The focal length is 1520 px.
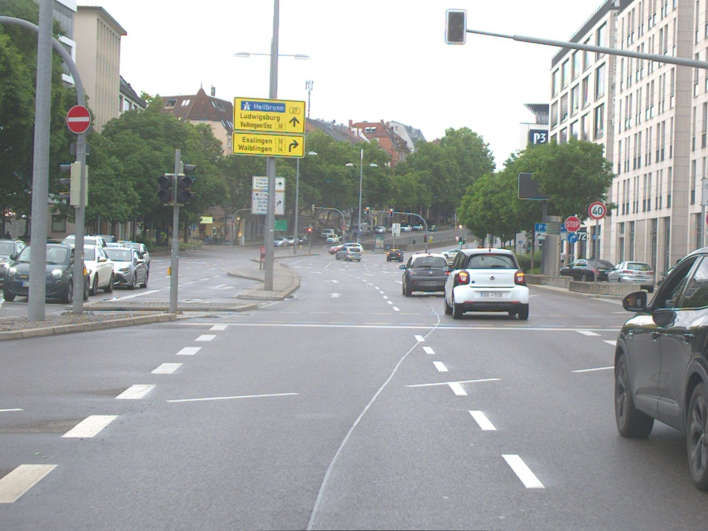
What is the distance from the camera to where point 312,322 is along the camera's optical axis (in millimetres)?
28636

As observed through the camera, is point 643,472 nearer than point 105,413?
Yes

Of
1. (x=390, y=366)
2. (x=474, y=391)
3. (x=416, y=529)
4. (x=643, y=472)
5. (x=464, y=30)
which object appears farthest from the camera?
(x=464, y=30)

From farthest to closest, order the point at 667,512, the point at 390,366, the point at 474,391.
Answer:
1. the point at 390,366
2. the point at 474,391
3. the point at 667,512

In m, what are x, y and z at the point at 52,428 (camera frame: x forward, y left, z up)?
(12.89, 2.55, -1.37)

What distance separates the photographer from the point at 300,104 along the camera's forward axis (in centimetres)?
5345

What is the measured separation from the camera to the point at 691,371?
9995 mm

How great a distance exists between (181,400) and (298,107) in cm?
3892

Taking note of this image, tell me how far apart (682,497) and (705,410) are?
589mm

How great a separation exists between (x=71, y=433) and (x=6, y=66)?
45360 millimetres

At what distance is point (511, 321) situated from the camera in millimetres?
30263

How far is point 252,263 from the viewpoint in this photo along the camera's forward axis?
77594mm

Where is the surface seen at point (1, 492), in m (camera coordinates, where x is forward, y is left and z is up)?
(9.70, 2.25, -1.44)

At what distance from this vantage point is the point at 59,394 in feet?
50.4

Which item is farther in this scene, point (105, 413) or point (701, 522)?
point (105, 413)

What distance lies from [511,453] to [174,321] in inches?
681

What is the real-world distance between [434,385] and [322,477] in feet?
23.2

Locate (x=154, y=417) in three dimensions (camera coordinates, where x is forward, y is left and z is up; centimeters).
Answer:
(1363, 179, -135)

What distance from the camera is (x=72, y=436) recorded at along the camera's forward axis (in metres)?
12.2

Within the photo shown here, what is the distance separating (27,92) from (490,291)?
34.6 m

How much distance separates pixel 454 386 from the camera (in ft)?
55.7

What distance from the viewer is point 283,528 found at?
841 cm

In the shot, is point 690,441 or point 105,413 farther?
point 105,413
